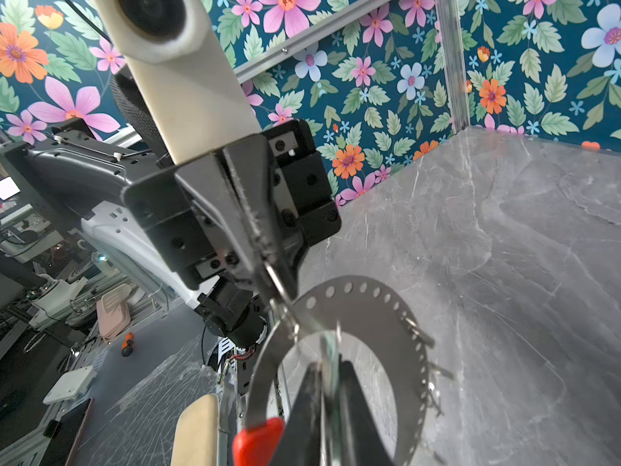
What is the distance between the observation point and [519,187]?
489 mm

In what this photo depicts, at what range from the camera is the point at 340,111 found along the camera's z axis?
70.9cm

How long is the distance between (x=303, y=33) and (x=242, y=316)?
23.19 inches

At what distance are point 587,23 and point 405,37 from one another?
372mm

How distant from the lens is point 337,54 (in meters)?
0.646

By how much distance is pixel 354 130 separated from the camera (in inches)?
29.22

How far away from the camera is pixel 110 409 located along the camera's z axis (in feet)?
1.894

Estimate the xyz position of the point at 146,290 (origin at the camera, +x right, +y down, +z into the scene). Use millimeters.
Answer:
(-443, 145, 751)

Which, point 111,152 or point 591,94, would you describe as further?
point 591,94

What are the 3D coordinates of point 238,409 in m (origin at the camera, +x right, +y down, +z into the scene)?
(-0.112, 0.262, 0.434)

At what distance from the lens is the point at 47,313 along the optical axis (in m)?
1.055

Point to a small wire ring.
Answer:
(276, 279)

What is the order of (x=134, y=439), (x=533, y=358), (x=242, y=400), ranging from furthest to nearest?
1. (x=134, y=439)
2. (x=242, y=400)
3. (x=533, y=358)

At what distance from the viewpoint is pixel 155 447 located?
46.1 centimetres

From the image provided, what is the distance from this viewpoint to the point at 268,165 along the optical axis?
0.382 ft

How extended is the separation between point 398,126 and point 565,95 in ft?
1.245

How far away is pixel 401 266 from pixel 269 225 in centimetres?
45.2

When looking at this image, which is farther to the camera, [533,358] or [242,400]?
[242,400]
